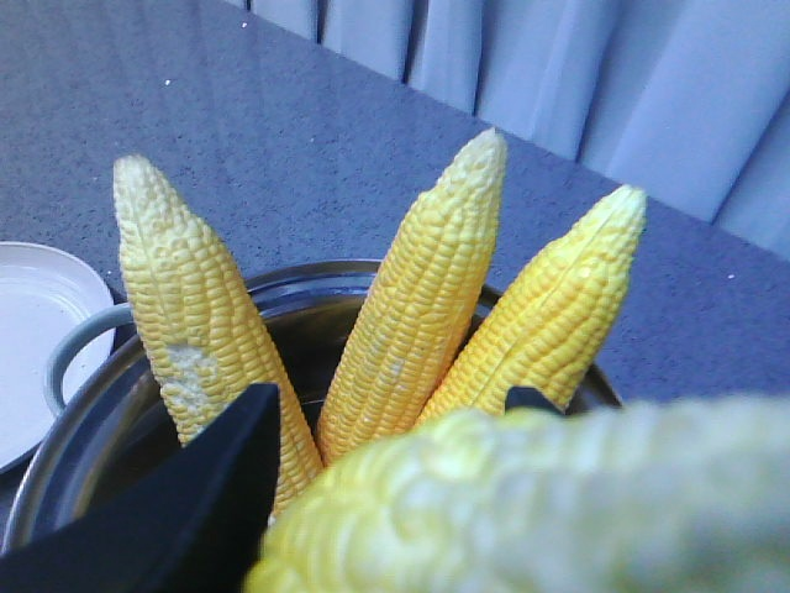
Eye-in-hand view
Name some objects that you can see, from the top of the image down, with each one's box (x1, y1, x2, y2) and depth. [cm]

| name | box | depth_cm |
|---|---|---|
| light blue curtain | [251, 0, 790, 258] | 48.1 |
| white plate | [0, 242, 115, 473] | 44.2 |
| metal pot | [4, 261, 621, 551] | 25.1 |

